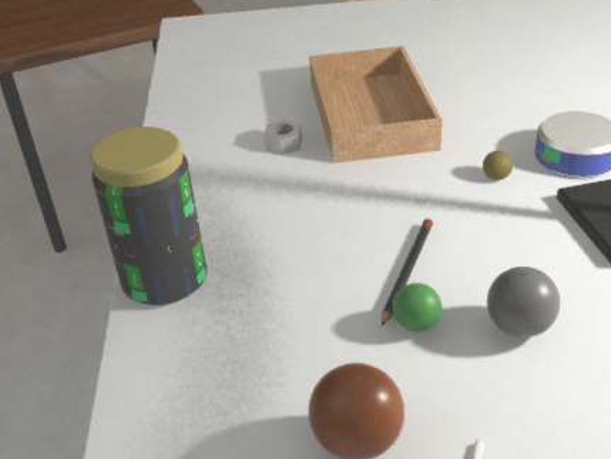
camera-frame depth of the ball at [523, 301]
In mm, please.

610 mm.

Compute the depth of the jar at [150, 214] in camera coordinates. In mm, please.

640 mm.

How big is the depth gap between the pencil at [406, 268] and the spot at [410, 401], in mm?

110 mm.

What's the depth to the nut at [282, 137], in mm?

883 mm.

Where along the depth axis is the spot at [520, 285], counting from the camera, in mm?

614 mm.

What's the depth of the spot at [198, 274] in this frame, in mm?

705 mm.

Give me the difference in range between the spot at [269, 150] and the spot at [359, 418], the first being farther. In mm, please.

381 mm.

